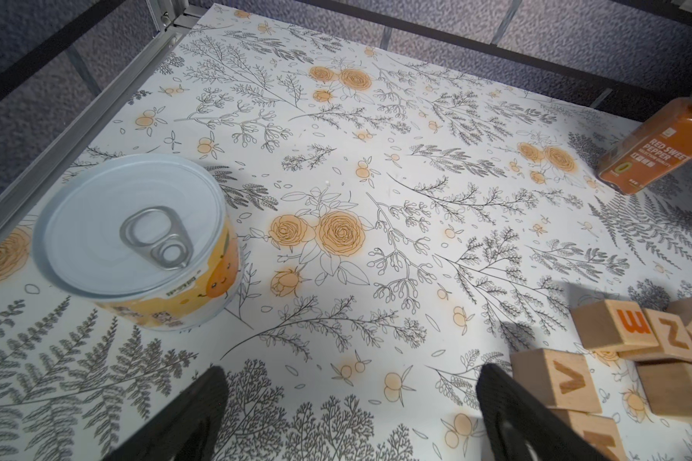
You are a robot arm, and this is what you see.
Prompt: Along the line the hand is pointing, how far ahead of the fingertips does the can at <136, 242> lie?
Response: About 3.9 centimeters along the axis.

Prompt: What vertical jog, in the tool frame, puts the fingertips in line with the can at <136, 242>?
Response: Go 3.1 centimeters up.

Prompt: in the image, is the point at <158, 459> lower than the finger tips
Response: Yes.

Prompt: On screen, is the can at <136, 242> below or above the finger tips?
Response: The can at <136, 242> appears above the finger tips in the camera image.

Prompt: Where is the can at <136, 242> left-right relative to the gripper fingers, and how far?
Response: Should be 9.6 centimeters left.

